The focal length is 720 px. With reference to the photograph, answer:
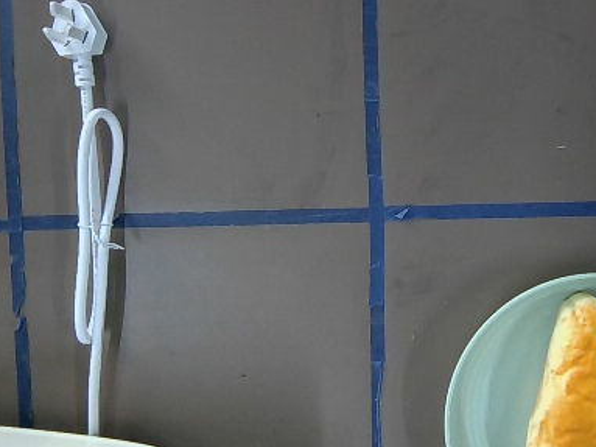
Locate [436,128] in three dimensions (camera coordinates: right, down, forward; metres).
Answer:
(0.093, -0.064, 0.479)

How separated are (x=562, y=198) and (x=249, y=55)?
23.2cm

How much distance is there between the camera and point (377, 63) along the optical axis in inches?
18.83

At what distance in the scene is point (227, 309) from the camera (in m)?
0.51

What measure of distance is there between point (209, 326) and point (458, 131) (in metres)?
0.22

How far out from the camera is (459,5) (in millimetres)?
469

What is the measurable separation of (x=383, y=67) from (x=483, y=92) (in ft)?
0.23

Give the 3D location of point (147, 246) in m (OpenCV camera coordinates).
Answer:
(-0.102, 0.016, 0.508)

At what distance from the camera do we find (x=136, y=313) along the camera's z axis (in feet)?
1.69

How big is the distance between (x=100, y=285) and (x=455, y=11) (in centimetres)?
30.1

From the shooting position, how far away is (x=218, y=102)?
0.49 m

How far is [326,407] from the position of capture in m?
0.51

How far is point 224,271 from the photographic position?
0.51m

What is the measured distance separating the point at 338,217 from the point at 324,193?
0.061 ft

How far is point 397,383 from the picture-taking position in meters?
0.50

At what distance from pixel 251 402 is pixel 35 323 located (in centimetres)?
15.9

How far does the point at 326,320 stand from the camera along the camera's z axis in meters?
0.50

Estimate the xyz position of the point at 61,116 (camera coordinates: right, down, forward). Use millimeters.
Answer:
(-159, -73, 504)
